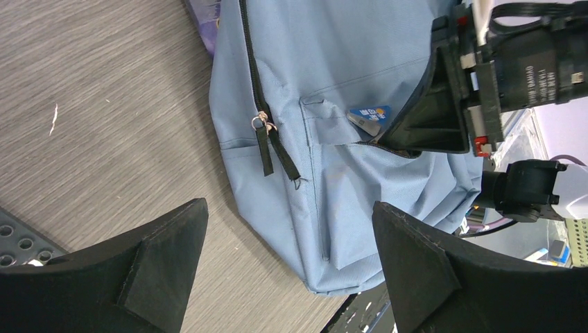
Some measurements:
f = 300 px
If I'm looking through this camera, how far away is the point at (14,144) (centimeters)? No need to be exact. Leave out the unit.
23
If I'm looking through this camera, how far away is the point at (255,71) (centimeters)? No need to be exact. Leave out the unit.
24
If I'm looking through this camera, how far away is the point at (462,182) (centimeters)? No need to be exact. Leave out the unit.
40
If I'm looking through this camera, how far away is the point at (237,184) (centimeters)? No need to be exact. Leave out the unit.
29
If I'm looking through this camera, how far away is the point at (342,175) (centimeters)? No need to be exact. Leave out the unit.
29
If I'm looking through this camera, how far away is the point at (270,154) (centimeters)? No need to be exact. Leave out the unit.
27
